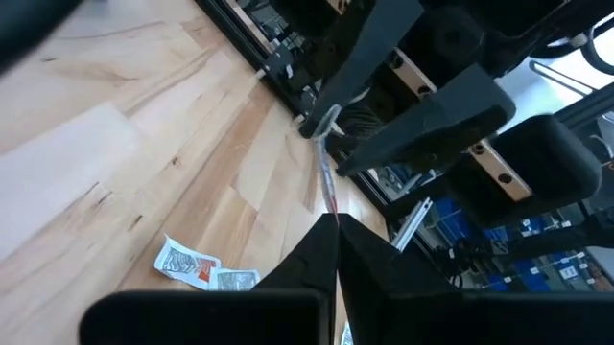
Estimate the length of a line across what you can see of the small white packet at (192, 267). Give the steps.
Real size ≈ 4.2 cm
Endpoints: (160, 253), (210, 275)
Size in pixels = √((210 − 160)² + (275 − 253)²) = 55 px
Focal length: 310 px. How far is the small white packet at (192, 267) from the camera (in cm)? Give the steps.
Distance = focal length × real size / size in pixels = 310 × 4.2 / 55 = 23.7 cm
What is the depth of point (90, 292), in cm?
17.9
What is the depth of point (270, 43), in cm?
67.6
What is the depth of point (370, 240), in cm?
8.3
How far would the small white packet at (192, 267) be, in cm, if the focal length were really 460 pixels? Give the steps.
Distance = focal length × real size / size in pixels = 460 × 4.2 / 55 = 35.1 cm
